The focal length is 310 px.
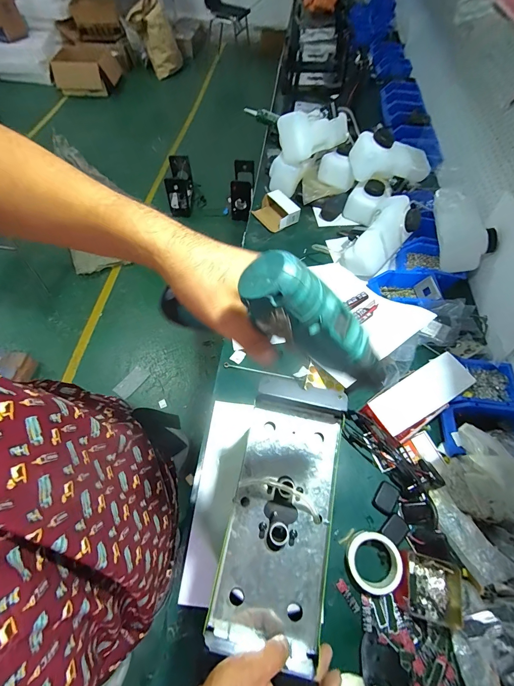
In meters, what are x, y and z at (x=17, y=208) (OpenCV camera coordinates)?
(-0.191, -0.108, 0.245)

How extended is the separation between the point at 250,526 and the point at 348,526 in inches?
12.40

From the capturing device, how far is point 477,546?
22.08 inches

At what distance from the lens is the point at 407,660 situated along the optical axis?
0.529 metres

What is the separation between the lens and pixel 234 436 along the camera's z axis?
716 mm

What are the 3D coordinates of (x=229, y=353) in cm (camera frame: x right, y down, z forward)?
(-7.5, 2.8, 83.4)

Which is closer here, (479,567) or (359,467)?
(479,567)

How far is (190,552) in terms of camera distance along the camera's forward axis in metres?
0.610

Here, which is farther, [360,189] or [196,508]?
[360,189]

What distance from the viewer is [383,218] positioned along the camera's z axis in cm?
97.1

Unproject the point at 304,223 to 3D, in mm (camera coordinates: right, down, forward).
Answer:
(177, -446, 1139)

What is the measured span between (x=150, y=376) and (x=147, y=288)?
0.552m

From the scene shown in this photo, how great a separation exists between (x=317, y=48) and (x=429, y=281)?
187.9cm

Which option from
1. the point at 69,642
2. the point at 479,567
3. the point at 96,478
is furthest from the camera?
the point at 479,567

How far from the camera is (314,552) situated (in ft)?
1.366

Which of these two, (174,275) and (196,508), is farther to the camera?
(196,508)

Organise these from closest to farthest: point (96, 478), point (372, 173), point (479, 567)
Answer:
point (96, 478)
point (479, 567)
point (372, 173)

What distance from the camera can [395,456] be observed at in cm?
67.2

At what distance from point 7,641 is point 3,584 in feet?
0.086

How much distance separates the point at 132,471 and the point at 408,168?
1.171m

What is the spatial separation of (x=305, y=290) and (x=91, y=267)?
197.7cm

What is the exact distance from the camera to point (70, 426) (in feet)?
0.870

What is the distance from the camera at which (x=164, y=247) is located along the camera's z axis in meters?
0.235
